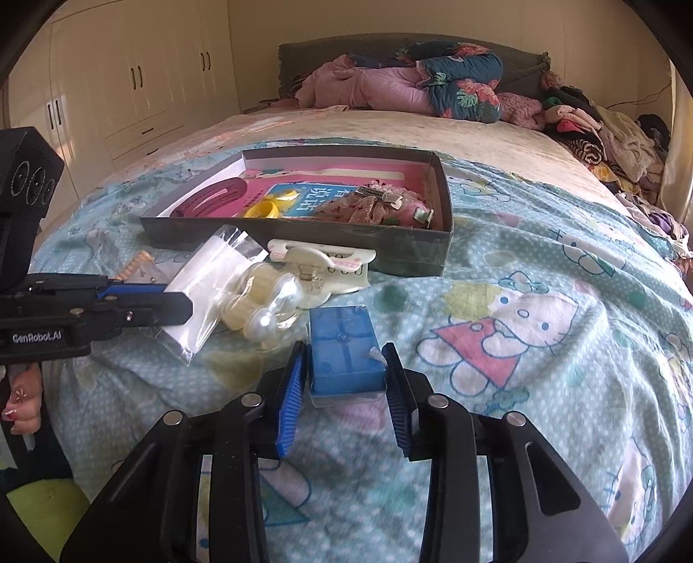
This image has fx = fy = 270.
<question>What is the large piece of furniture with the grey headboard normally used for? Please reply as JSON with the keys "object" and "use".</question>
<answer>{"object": "bed", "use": "sleeping or resting"}</answer>
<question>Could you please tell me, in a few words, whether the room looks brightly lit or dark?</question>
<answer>Fairly brightly lit</answer>
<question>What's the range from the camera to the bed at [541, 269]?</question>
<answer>18cm</answer>
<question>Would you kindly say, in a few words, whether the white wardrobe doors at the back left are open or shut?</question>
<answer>They are shut</answer>
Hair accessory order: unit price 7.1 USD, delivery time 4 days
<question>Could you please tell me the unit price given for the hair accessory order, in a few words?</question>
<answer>7.1 USD</answer>
